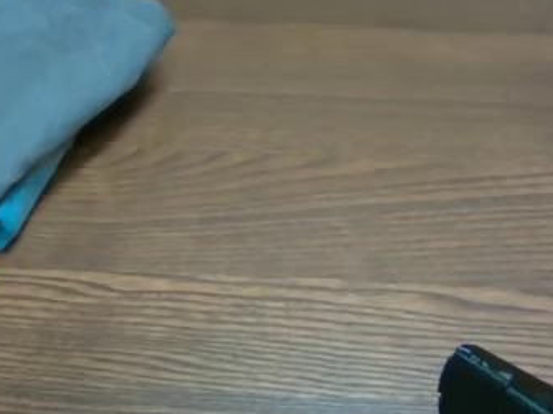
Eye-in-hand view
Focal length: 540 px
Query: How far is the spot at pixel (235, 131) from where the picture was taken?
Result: The spot at pixel (235, 131) has a depth from the camera of 42 centimetres.
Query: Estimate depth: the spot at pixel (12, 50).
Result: The camera is separated from the spot at pixel (12, 50) by 34 centimetres.
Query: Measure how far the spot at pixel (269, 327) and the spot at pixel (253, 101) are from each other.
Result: Measured point to point, the spot at pixel (269, 327) and the spot at pixel (253, 101) are 23 centimetres apart.
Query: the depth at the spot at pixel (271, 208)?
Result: From where the picture was taken, the spot at pixel (271, 208) is about 36 centimetres away.
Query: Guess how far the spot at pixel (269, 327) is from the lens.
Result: The distance from the camera to the spot at pixel (269, 327) is 29 centimetres.
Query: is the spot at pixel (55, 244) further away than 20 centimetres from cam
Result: Yes
